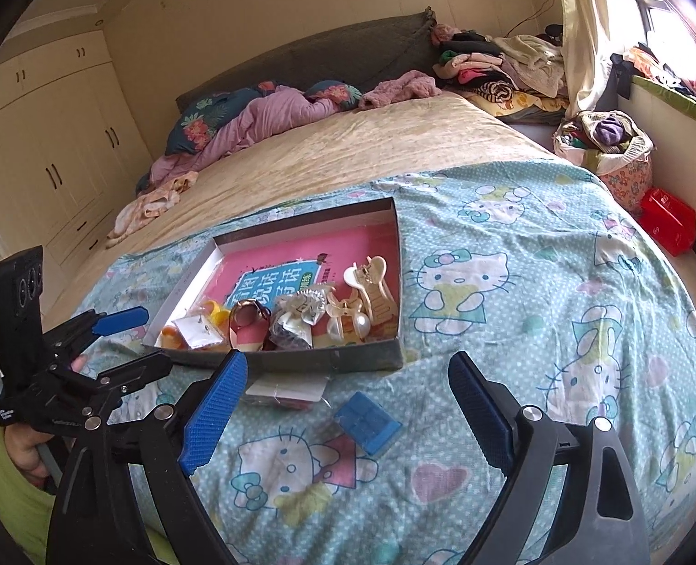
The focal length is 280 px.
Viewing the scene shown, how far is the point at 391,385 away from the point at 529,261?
19.2 centimetres

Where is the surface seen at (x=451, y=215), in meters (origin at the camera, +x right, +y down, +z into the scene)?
(0.138, -0.089, 0.351)

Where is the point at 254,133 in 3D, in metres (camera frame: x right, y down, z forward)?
(-0.522, -0.831, 1.352)

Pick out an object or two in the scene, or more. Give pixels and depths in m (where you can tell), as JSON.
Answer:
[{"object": "brown-strap watch", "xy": [247, 323], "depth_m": 0.296}, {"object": "red box", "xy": [668, 218]}, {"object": "shallow grey box", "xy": [304, 361], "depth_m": 0.220}, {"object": "quilt", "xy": [533, 323], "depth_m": 0.198}, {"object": "cloth basket", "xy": [611, 148]}, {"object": "small blue box", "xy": [368, 421], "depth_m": 0.173}]

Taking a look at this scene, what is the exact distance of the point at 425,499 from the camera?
0.14 meters

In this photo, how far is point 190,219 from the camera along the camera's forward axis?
2.254 ft

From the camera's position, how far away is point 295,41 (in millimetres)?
1527

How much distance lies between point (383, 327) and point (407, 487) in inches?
5.54

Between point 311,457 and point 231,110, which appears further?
point 231,110

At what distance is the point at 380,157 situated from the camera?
24.10 inches

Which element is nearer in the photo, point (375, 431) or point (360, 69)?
point (375, 431)

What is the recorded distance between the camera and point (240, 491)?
170mm

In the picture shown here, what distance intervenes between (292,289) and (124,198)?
8.989 ft

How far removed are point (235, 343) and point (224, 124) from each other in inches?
59.09

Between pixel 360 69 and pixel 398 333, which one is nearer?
pixel 398 333

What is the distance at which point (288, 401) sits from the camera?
0.681 feet

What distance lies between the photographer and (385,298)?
0.789 feet

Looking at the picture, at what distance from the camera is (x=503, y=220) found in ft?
1.03
